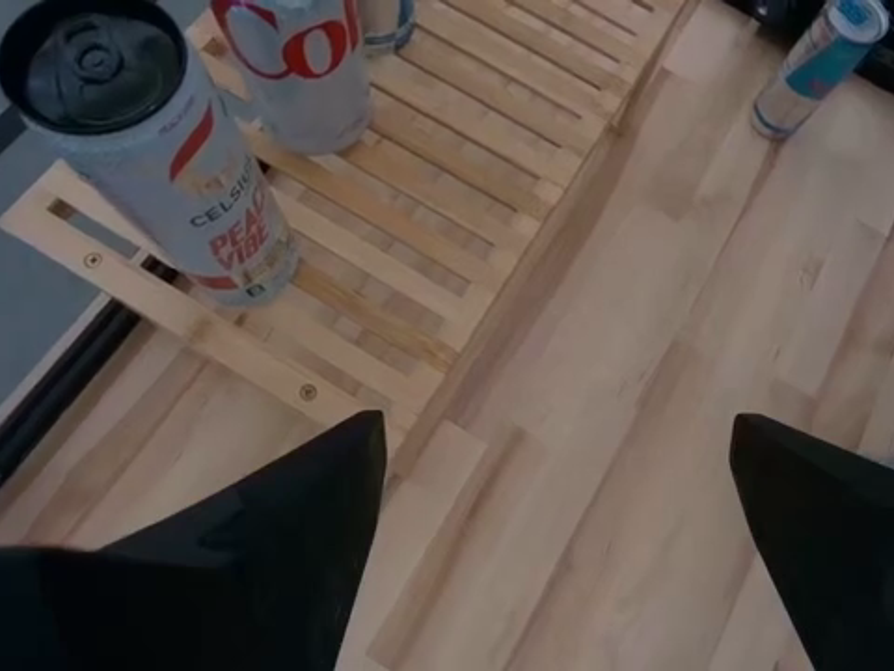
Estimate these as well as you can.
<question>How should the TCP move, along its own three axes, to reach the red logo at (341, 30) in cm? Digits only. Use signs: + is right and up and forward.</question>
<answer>[-9, 10, 21]</answer>
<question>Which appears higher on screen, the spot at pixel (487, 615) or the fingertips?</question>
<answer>the fingertips</answer>
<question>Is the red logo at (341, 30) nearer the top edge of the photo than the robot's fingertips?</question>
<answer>yes</answer>
